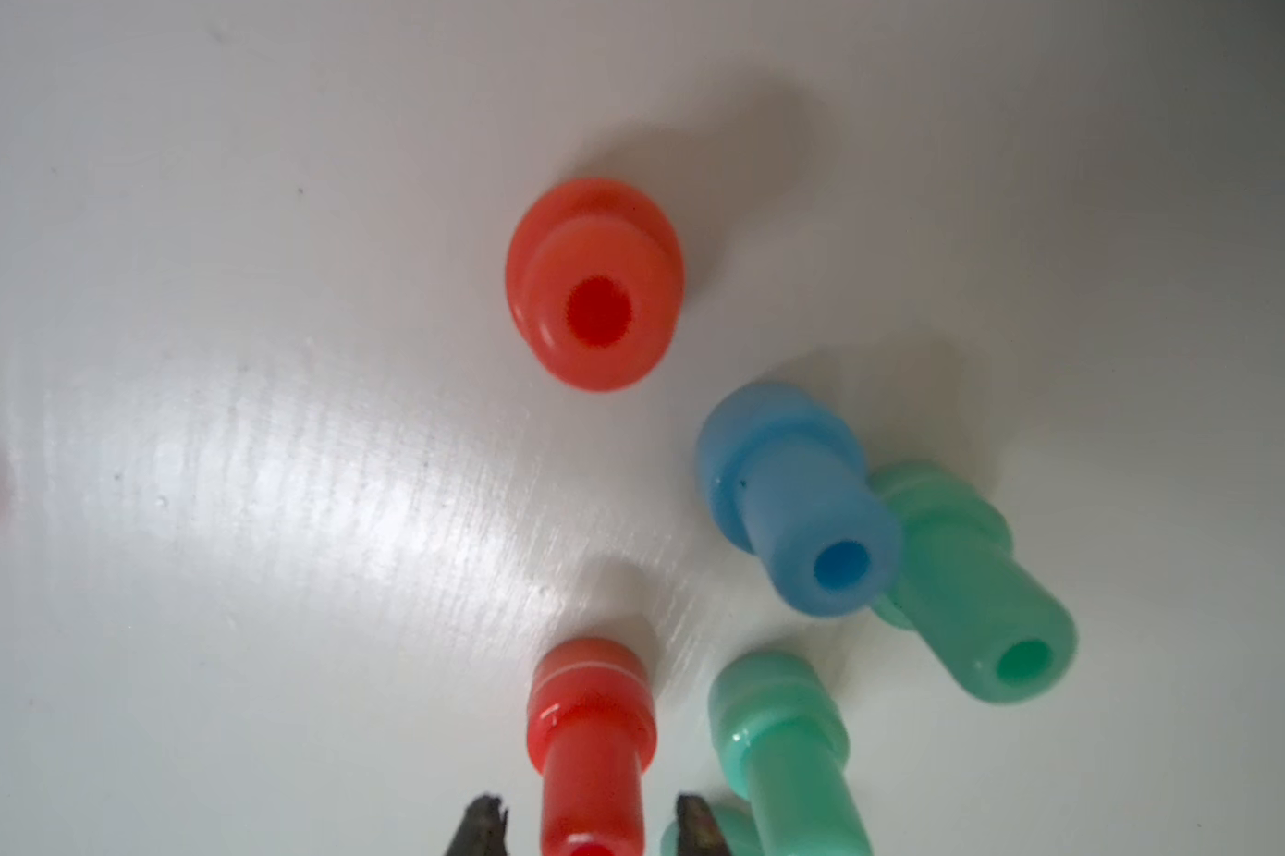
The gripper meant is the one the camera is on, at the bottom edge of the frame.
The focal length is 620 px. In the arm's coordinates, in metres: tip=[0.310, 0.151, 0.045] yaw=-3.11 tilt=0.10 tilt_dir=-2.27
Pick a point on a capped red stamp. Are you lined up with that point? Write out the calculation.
Capped red stamp: at (592, 761)
Spot straight below the gripper: (593, 831)
Error right in the picture ≈ 0.000 m
Error up in the picture ≈ 0.004 m
Picture right, in the arm's axes = (cos(yaw), sin(yaw)) = (cos(-3.11), sin(-3.11)) = (-1.000, -0.032)
Picture up, in the arm's axes = (-sin(yaw), cos(yaw)) = (0.032, -1.000)
Move = error right · picture right + error up · picture up = 0.000 · (-1.000, -0.032) + 0.004 · (0.032, -1.000) = (0.000, -0.004) m
New position = tip + move = (0.310, 0.151) + (0.000, -0.004) = (0.310, 0.147) m
Distance to move = √(0.000² + (-0.004)²) = 0.004 m
Lined up (within 0.02 m)? 0.004 < 0.02, so yes
